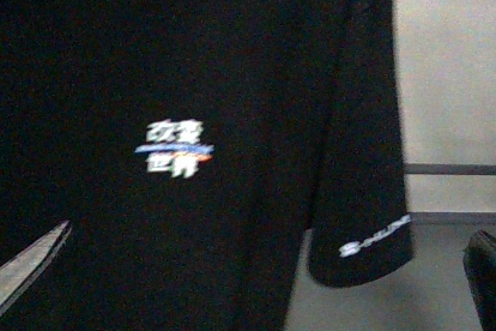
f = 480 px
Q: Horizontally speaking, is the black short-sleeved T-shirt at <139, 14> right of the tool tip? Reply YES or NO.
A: NO
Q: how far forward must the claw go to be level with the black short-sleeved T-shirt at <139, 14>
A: ~0.174 metres
